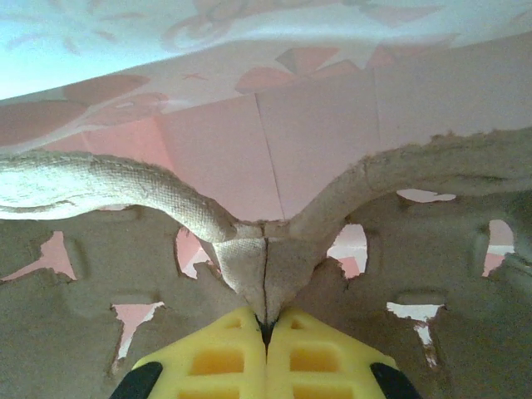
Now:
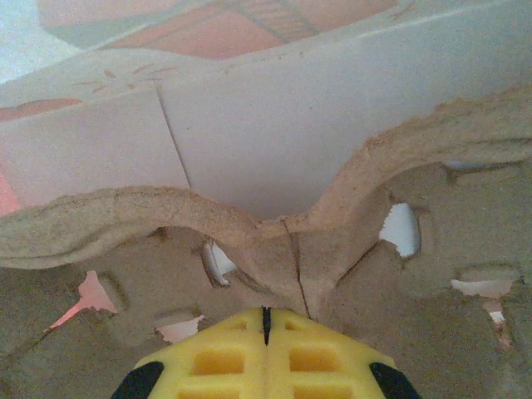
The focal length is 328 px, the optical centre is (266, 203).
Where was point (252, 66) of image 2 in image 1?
out of view
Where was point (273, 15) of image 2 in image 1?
out of view
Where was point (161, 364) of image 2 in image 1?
on the gripper
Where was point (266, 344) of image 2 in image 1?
on the gripper
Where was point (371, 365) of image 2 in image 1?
on the gripper
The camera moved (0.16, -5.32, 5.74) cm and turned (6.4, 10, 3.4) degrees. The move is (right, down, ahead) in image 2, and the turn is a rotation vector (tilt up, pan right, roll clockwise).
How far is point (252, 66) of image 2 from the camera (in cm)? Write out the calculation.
In image 1: out of view, so can't triangulate
Depth by eye ~ 10.1 cm
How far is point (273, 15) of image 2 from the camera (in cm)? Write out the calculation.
In image 1: out of view, so can't triangulate
Depth by eye ~ 9.5 cm
